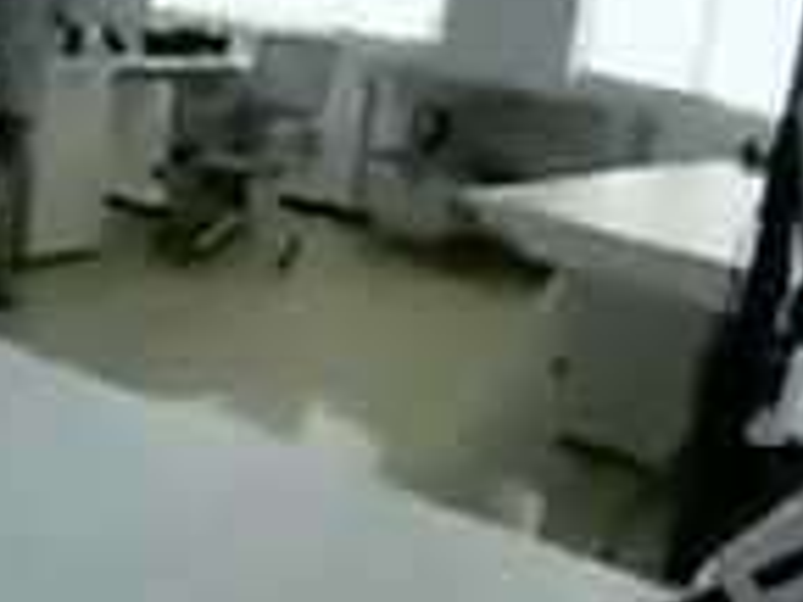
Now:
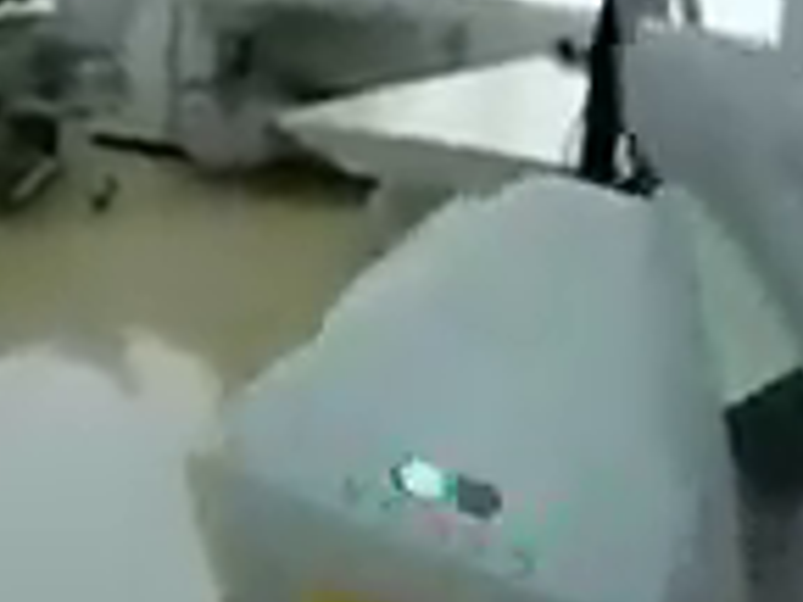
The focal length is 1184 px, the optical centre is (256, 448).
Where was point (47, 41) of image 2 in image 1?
[243, 97]
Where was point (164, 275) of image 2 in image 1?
[339, 338]
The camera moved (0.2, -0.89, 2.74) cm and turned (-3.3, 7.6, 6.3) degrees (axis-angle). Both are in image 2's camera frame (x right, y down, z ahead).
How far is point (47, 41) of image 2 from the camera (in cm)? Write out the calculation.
Match in image 1: (243, 97)
Lens distortion: too large to triangulate
Estimated depth ≈ 468.2 cm
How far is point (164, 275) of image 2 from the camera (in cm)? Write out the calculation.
Match in image 1: (339, 338)
Lens distortion: small
Corrected for the turn = (339, 338) rotated by (3.3, -7.6, -6.3) degrees = (166, 269)
Disparity in y = 269 − 275 = -6 px, too small to triangulate
Estimated depth ≈ 379.3 cm
